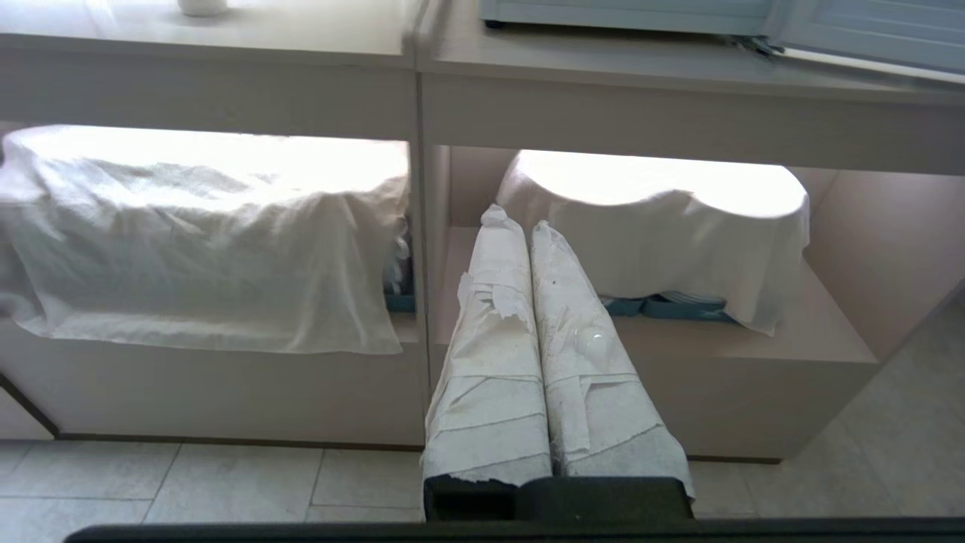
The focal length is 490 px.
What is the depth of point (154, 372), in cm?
94.0
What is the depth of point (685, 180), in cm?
83.4
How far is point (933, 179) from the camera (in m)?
0.81
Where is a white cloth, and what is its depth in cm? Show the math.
Position in the image: (688, 227)
Opposite edges: (501, 185), (800, 256)
Span in pixels = √((800 - 501)² + (256 - 185)²) = 307 px
Actual span ≈ 54.4 cm
Distance from the camera = focal length · actual span / span in pixels = 490 · 54.4 / 307 = 86.8 cm
